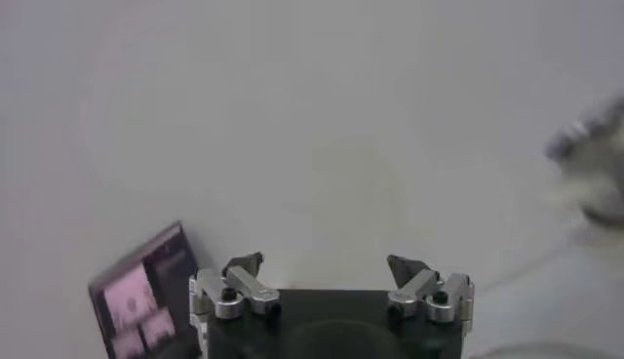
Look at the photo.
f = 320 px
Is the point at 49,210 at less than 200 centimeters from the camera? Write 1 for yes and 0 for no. 1
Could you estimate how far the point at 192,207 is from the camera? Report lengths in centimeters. 79.4 centimeters.
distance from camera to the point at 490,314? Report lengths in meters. 0.532 meters.
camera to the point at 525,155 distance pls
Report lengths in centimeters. 60.1 centimeters.
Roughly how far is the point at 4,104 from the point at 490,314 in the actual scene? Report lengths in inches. 53.2 inches.
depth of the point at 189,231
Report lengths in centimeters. 79.6 centimeters.
